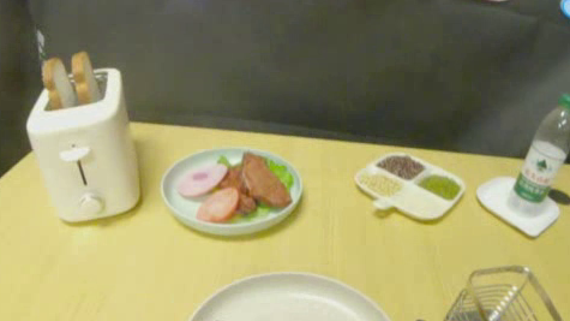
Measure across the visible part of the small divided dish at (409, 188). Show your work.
True span ≈ 17.1 cm
Opposite edges: (360, 171), (456, 203)
Apparent span = √((456 − 360)² + (203 − 171)²) = 101 px
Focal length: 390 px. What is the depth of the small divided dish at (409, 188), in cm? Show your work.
Distance = focal length × true span ÷ apparent span = 390 × 17.1 ÷ 101 = 66.0 cm
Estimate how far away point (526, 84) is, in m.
0.757
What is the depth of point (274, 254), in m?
0.470
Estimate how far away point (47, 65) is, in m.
0.391
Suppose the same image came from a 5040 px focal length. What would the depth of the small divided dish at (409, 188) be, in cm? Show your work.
Distance = focal length × true span ÷ apparent span = 5040 × 17.1 ÷ 101 = 853.3 cm
